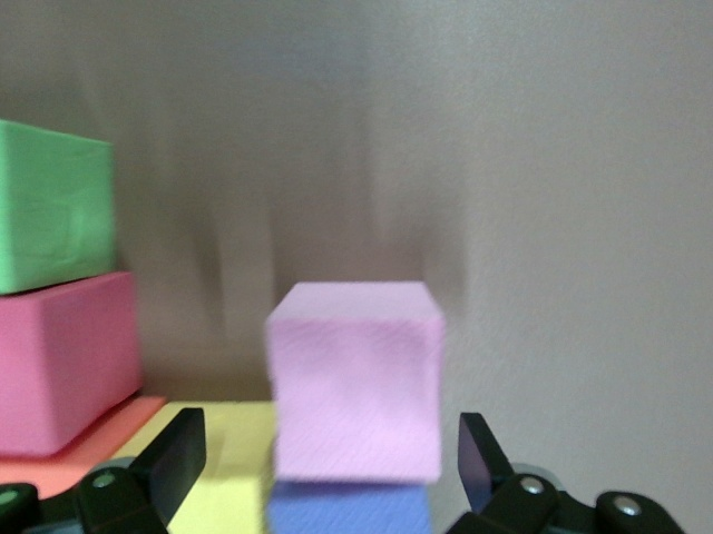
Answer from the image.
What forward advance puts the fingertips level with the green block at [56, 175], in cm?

1.1 cm

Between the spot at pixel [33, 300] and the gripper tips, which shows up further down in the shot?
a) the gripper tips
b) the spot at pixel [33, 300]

a

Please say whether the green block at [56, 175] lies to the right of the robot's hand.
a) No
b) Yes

a

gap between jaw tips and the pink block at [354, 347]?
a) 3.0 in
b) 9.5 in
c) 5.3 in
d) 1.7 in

d

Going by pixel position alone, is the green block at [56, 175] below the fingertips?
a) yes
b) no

b

